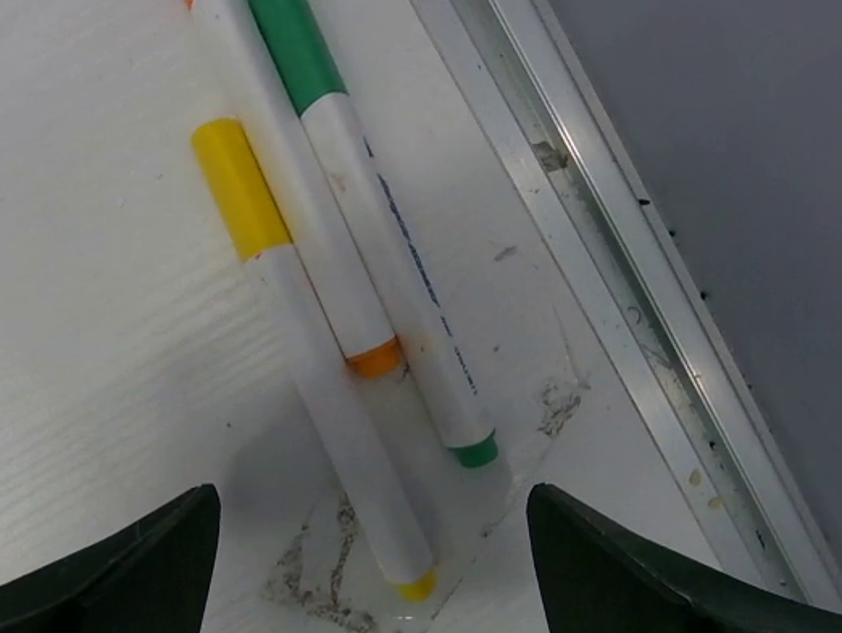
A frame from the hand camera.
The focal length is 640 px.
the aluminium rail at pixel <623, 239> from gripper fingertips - 0.09 meters
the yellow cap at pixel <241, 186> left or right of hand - left
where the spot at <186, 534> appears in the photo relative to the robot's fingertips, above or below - below
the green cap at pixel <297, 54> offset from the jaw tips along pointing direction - 0.06 meters
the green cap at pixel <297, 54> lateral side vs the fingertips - left
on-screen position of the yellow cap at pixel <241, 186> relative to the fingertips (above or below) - above
